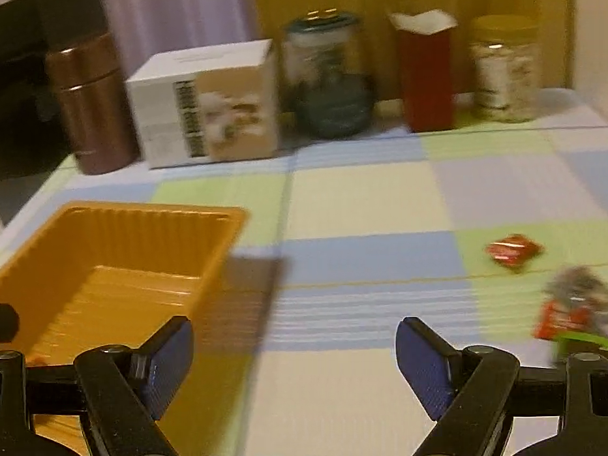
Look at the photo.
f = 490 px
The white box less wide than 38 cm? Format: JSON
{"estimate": true}
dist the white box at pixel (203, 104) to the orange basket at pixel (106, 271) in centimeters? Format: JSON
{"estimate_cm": 25.6}
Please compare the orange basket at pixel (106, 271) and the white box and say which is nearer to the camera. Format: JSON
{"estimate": "orange basket"}
